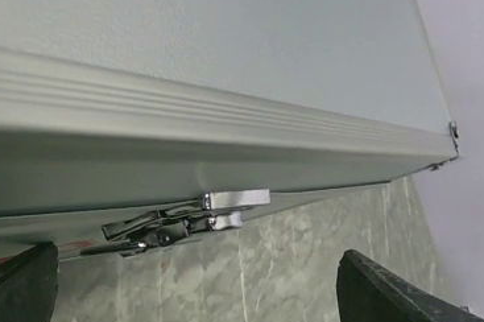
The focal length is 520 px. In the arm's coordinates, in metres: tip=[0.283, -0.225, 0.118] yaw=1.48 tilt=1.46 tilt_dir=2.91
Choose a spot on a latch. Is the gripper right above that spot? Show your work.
Latch: at (212, 207)
Where the gripper would land: (3, 318)
Gap right in the image: about -0.014 m, after correcting for the viewing angle (in raw pixels, the point is right of the landing spot)
Gap up in the image: about 0.004 m
Image right, in the arm's axes = (cos(yaw), sin(yaw)) = (cos(1.48), sin(1.48)) = (0.091, 0.996)
Image up, in the arm's axes = (-sin(yaw), cos(yaw)) = (-0.996, 0.091)
Move = gap right * image right + gap up * image up = -0.014 * (0.091, 0.996) + 0.004 * (-0.996, 0.091) = (-0.005, -0.014) m
Target = tip + move = (0.283, -0.225) + (-0.005, -0.014) = (0.278, -0.239) m
Length of the move = sqrt((-0.005)^2 + (-0.014)^2) = 0.015 m
Lined up (within 0.02 m)? 0.015 < 0.02, so yes
